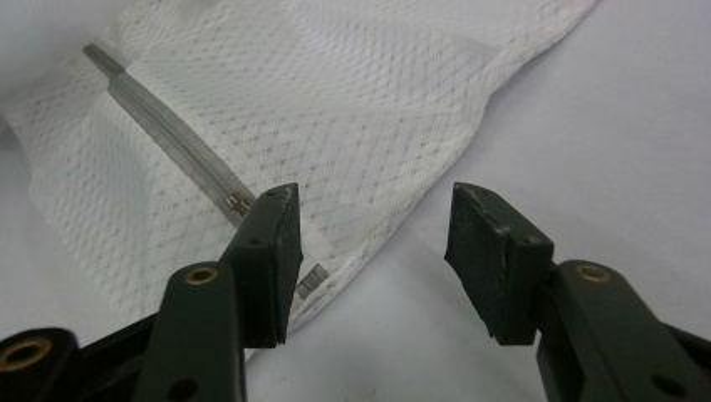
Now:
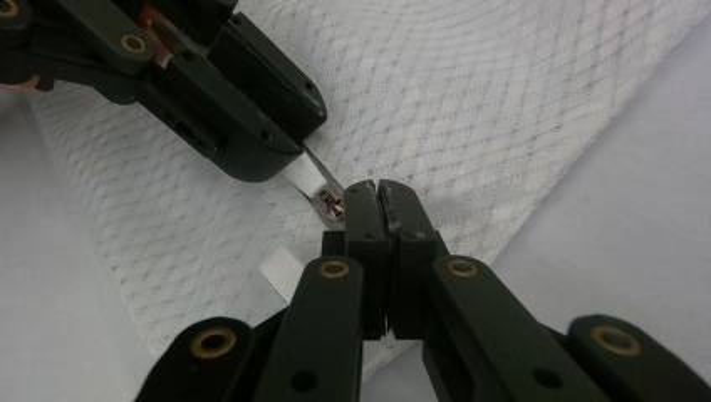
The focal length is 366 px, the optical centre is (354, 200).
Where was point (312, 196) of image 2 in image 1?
moved
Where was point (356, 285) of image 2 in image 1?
on the gripper
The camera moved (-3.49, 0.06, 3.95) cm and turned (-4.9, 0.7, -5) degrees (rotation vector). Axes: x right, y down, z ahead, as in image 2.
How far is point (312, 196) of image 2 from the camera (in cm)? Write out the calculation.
Match in image 1: it moved, so can't triangulate
Estimated depth: about 11.8 cm
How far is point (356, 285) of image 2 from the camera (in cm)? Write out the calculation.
Match in image 1: it moves with the camera, so can't triangulate
Estimated depth: about 6.2 cm
